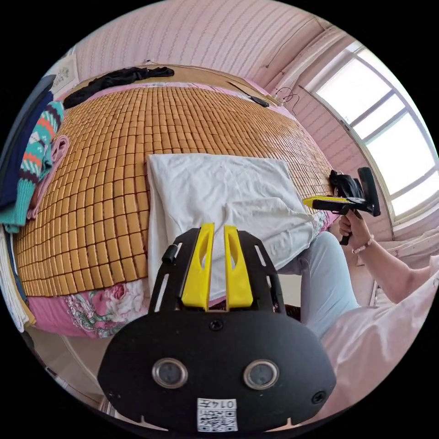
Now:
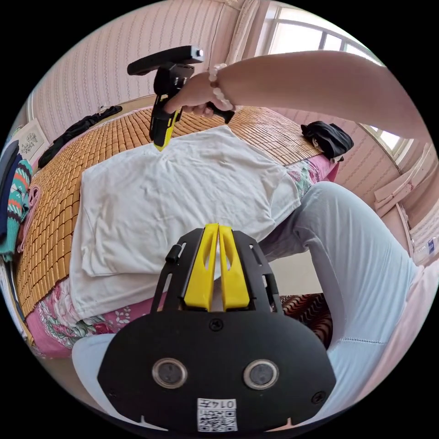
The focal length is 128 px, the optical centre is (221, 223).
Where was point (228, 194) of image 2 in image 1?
[278, 236]
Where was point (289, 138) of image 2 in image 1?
[319, 181]
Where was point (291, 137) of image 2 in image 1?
[320, 180]
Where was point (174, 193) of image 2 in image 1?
[249, 225]
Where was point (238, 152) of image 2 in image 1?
[289, 198]
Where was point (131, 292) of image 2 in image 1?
[214, 293]
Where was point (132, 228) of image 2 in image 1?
[222, 249]
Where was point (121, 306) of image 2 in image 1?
hidden
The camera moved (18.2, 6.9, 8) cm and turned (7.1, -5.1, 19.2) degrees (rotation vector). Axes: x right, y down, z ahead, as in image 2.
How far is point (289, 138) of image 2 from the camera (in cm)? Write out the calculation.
Same point in image 1: (319, 181)
Lens distortion: too large to triangulate
Estimated depth ≈ 49.4 cm
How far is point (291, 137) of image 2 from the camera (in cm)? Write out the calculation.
Same point in image 1: (320, 180)
Lens distortion: too large to triangulate
Estimated depth ≈ 50.1 cm
